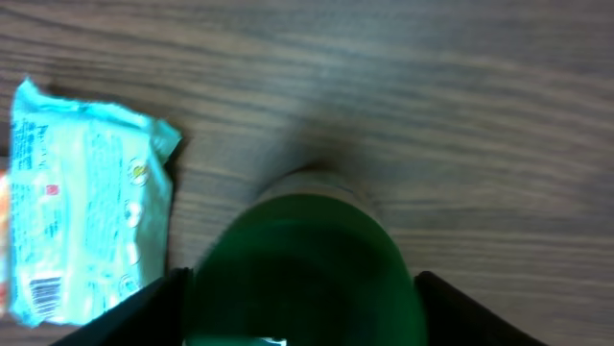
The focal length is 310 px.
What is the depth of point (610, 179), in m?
0.153
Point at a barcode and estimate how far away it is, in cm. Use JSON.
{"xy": [43, 286], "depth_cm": 15.2}
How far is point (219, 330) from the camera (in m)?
0.073
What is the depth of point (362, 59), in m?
0.151
